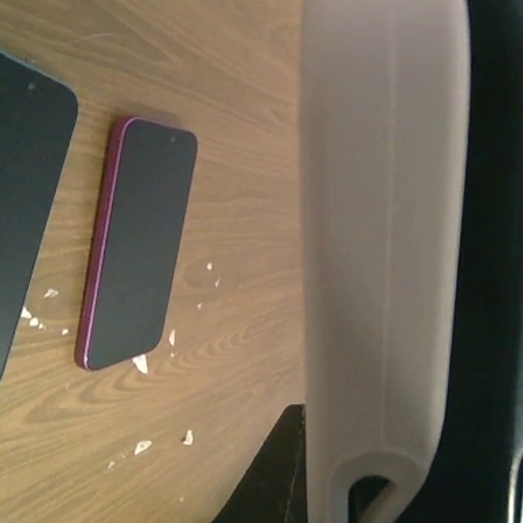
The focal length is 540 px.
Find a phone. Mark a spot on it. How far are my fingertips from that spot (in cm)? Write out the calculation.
Where the fingertips would meet: pixel (336, 436), depth ≈ 9.5 cm
Phone: pixel (150, 156), depth ≈ 30.7 cm
Ahead = object depth − fingertip depth = 30.7 − 9.5 = 21.2 cm
Right of the fingertips ≈ -10.5 cm
Down from the fingertips ≈ -8.5 cm
Total distance = √(ahead² + right² + down²) = √(21.2² + (-10.5)² + (-8.5)²) = 25.1 cm
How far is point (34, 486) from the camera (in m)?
0.289
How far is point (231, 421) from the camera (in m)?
0.524
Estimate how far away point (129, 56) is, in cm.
28.6
